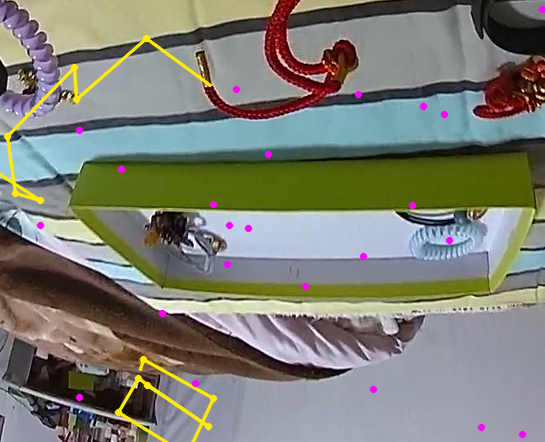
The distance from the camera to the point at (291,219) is 13.4 inches.
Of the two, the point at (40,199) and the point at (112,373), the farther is the point at (112,373).
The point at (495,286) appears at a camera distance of 13.5 inches.
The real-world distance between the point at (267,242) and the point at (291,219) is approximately 1.9 inches.
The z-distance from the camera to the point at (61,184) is 13.4 inches.
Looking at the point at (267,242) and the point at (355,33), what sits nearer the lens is the point at (355,33).
